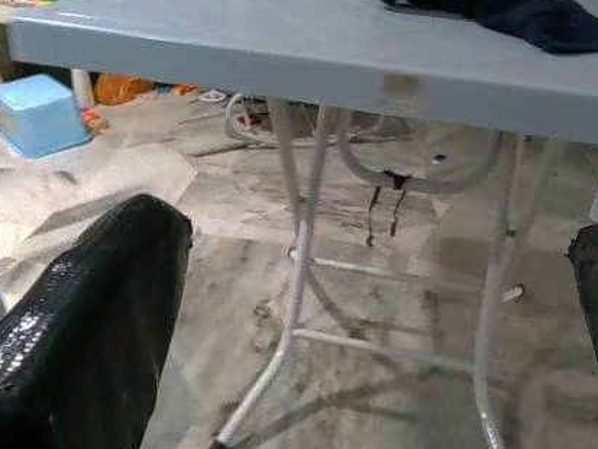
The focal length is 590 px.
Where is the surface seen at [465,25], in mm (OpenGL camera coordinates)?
(173, 206, -593)

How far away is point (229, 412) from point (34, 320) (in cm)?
102.5

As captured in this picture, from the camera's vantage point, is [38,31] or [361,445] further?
[361,445]

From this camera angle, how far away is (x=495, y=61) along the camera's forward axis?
0.495 metres

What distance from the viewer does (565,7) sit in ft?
1.823

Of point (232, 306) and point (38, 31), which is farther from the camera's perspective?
point (232, 306)

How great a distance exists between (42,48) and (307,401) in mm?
743

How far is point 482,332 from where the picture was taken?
37.47 inches

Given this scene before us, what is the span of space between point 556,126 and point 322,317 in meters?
0.848

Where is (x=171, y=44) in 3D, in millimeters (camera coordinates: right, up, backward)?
(-110, 157, -510)

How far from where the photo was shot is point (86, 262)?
7.6 centimetres

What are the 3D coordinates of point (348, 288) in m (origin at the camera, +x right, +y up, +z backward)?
(0.112, -0.144, -1.319)

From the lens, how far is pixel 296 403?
3.448ft

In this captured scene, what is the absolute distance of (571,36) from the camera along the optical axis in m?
0.539

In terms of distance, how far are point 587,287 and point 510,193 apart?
2.818 feet

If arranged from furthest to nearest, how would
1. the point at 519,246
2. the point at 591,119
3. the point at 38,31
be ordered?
the point at 519,246, the point at 38,31, the point at 591,119

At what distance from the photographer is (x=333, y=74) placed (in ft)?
1.578

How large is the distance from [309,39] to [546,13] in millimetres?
234

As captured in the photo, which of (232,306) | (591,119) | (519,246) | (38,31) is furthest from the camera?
(232,306)

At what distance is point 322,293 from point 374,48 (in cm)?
84.9

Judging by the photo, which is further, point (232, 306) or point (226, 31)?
point (232, 306)

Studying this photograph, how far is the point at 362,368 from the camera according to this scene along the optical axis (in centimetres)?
111.7

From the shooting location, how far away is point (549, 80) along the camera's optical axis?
461mm
